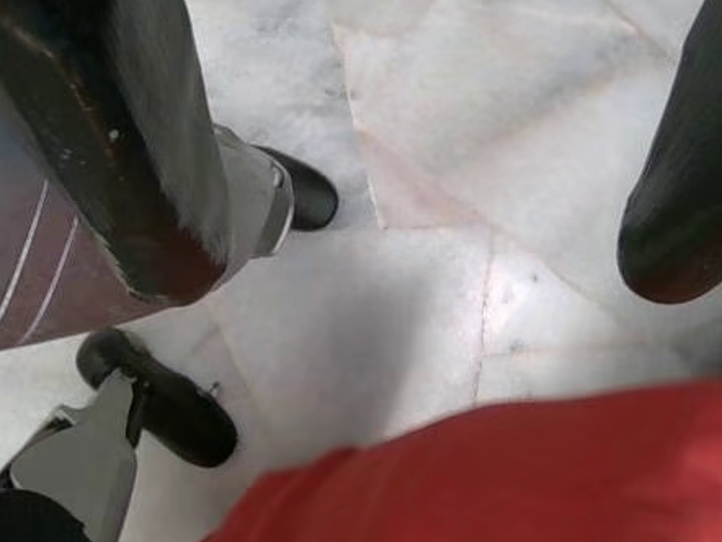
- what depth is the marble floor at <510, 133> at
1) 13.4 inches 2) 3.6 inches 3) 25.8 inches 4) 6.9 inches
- 3) 25.8 inches
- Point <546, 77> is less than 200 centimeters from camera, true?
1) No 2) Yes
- 2) Yes
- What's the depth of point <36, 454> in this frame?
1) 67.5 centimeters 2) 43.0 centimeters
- 2) 43.0 centimeters
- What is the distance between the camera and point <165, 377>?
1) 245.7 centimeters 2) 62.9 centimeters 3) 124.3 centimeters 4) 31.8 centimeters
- 2) 62.9 centimeters
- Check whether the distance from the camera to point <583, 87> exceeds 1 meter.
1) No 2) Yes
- 1) No
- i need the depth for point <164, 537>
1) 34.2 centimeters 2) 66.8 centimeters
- 2) 66.8 centimeters
